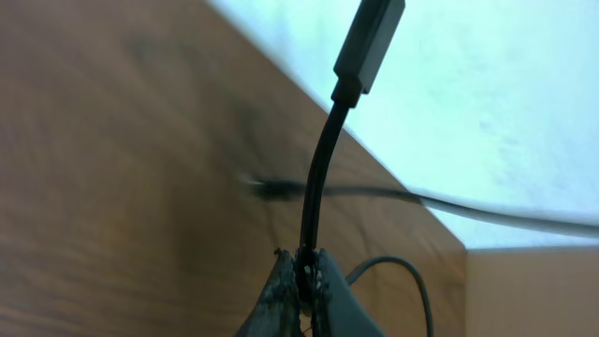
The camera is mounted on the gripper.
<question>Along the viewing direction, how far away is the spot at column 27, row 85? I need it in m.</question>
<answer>0.173 meters.</answer>
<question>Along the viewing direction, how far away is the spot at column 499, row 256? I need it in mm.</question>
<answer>Estimated at 487 millimeters.</answer>
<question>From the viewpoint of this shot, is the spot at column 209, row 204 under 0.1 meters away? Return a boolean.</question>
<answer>false</answer>
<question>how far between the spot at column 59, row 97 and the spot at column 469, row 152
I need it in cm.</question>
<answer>Straight line: 38.5 centimeters.</answer>
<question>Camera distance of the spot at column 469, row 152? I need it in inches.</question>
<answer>About 13.9 inches.</answer>
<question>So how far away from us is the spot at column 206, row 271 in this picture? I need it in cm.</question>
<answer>It's about 21.6 centimeters away.</answer>
